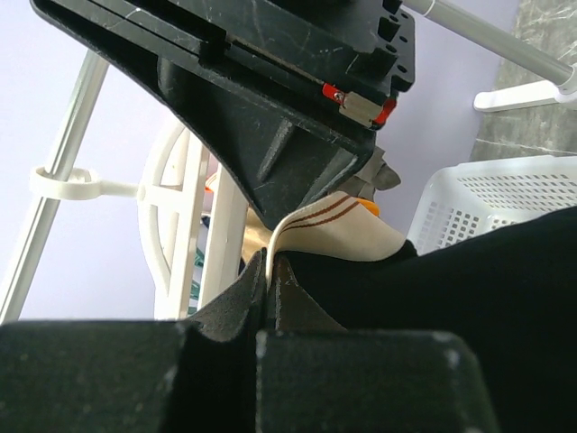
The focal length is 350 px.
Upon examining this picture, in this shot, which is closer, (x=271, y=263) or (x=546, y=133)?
(x=271, y=263)

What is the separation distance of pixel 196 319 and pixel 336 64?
6.5 cm

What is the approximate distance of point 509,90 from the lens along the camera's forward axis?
0.566 meters

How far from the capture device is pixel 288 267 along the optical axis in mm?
126

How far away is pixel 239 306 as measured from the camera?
0.294 feet

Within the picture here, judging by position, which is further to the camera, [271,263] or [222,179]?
[222,179]

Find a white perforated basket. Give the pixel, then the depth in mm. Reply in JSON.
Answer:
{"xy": [487, 194], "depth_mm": 496}

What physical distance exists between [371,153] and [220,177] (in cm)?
8.2

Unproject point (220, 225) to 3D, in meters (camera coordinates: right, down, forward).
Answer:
(-0.031, 0.003, 0.165)

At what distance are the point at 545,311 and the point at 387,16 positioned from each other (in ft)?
0.558

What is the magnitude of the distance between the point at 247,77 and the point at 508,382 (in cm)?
19.3

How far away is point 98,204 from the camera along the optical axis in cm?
53.6

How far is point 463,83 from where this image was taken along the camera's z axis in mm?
637

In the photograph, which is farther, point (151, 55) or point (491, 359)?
point (491, 359)

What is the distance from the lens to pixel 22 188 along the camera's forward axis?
50.0 centimetres

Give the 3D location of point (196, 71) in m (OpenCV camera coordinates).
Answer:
(-0.023, -0.037, 0.089)

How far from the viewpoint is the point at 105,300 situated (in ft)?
1.801

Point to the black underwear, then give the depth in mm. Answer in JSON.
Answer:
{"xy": [487, 298], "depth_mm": 180}

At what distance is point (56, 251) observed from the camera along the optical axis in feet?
1.725
